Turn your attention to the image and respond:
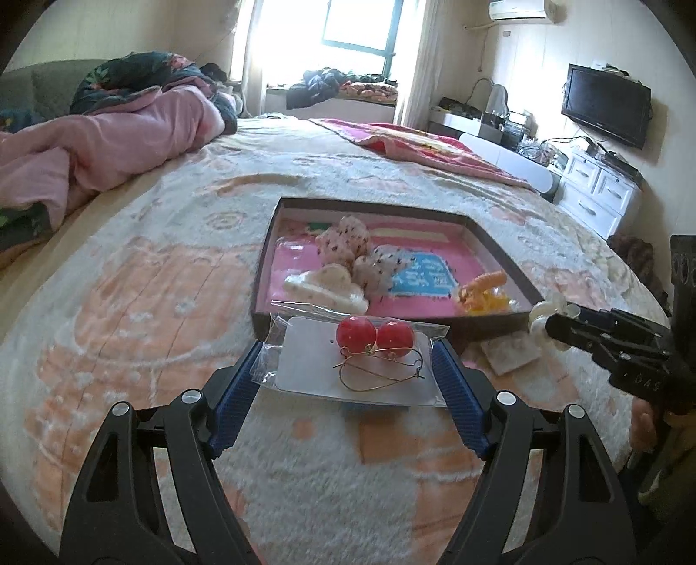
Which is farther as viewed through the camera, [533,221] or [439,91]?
[439,91]

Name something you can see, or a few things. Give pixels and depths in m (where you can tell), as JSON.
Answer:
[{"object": "white dresser", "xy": [600, 196]}, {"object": "white card", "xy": [509, 354], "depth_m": 0.213}, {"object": "clear packet", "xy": [357, 365]}, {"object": "pink quilt", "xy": [109, 144]}]

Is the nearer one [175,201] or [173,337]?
[173,337]

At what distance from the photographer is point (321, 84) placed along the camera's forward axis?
218.5 centimetres

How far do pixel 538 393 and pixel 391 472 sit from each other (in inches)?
6.15

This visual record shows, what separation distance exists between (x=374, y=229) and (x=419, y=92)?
2.792m

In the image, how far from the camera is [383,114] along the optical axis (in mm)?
2506

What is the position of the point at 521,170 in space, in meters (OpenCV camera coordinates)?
(1.299, -0.795, 1.574)

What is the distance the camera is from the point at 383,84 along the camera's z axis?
2375mm

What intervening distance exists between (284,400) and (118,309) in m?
0.198

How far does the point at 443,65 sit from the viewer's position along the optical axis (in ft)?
7.131

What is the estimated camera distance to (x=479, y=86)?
2217 millimetres

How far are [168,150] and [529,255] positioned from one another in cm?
88.3

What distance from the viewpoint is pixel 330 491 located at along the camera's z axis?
0.389ft

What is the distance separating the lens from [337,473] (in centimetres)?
12.9

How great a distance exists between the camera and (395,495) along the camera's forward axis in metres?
0.120

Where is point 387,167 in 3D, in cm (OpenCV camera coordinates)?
(10.7, -29.1, 66.8)

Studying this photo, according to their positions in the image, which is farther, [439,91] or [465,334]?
[439,91]
